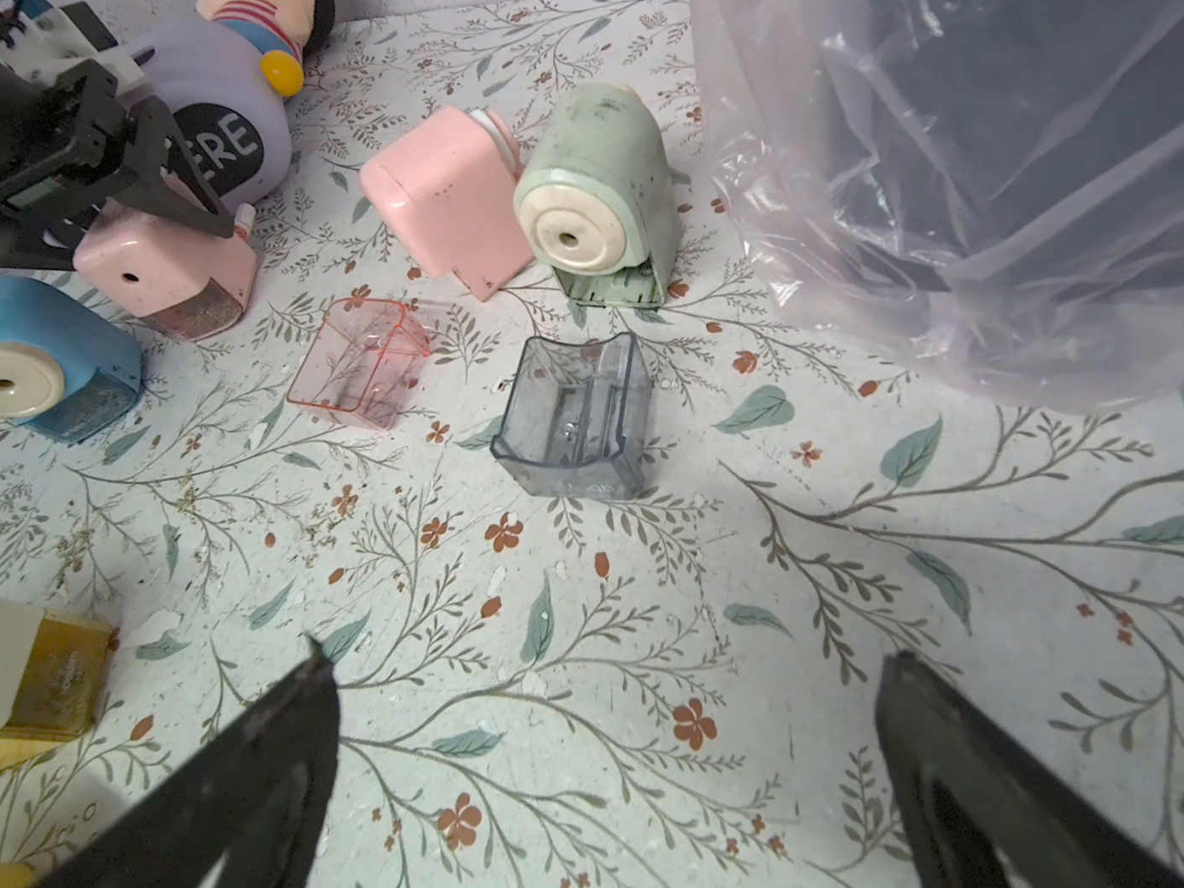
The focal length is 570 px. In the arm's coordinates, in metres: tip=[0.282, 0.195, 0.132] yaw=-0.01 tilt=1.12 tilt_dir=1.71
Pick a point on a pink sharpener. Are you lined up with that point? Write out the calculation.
Pink sharpener: pixel (159, 272)
Going straight down, the gripper lands at: (725, 760)
Error right in the image: about -0.305 m
Error up in the image: about 0.233 m
Image right, in the arm's axes = (cos(yaw), sin(yaw)) = (cos(-0.01), sin(-0.01)) = (1.000, -0.010)
Image up, in the arm's axes = (-sin(yaw), cos(yaw)) = (0.010, 1.000)
Move = error right * image right + error up * image up = -0.305 * (1.000, -0.010) + 0.233 * (0.010, 1.000) = (-0.303, 0.236) m
Goal = tip + move = (0.282, 0.195) + (-0.303, 0.236) = (-0.021, 0.431) m
Length of the move = sqrt((-0.303)^2 + 0.236^2) = 0.384 m
Lined up (within 0.02 m)? 0.384 >= 0.02, so no
